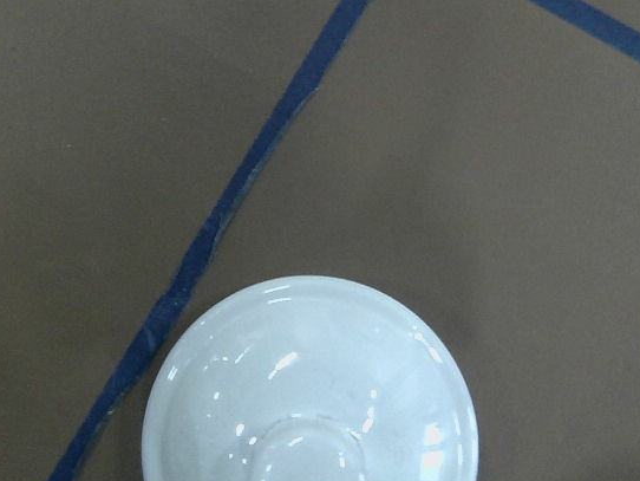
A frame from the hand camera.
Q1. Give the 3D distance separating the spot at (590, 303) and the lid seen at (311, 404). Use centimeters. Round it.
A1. 10 cm.

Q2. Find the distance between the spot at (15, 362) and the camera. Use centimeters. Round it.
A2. 19 cm.

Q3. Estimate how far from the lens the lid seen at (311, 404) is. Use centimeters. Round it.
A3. 18 cm.

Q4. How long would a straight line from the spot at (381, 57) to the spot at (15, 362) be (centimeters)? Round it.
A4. 17 cm.

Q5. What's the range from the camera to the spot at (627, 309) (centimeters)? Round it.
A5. 19 cm.

